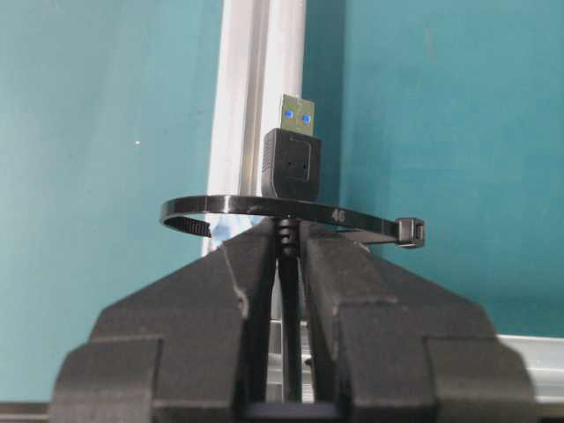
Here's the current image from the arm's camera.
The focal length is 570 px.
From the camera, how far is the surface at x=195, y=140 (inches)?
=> 8.6 in
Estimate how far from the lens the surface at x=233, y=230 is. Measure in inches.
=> 7.2 in
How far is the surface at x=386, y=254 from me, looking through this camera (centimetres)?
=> 21.6 cm
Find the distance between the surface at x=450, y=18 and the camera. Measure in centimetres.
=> 24.6 cm
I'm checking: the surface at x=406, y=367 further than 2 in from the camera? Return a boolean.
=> true
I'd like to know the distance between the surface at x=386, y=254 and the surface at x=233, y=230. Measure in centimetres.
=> 6.5 cm
